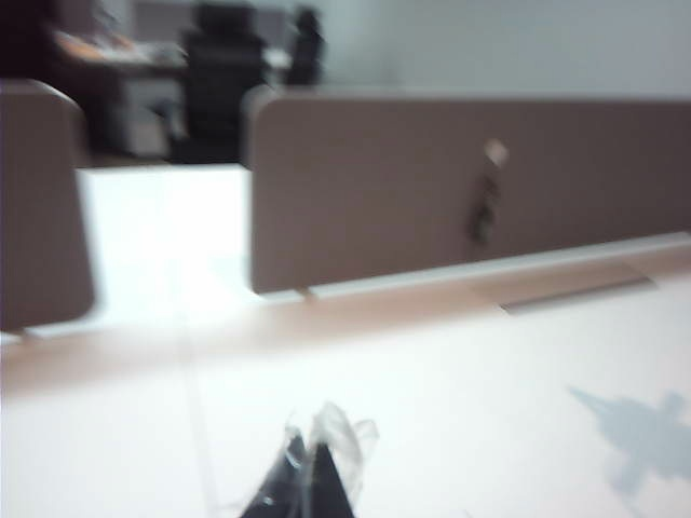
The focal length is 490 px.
Depth-wise, which is further back, the spot at (x=209, y=23) or the spot at (x=147, y=140)? the spot at (x=147, y=140)
Tell me how far into the scene the spot at (x=374, y=494) sits, measured from the camera. (Unit: mm) 499 mm
For this image, determine the depth of the spot at (x=475, y=412). (Unit: mm) 614 mm
Estimate how far from the lens the spot at (x=543, y=369) is. (Unit: mm) 699 mm
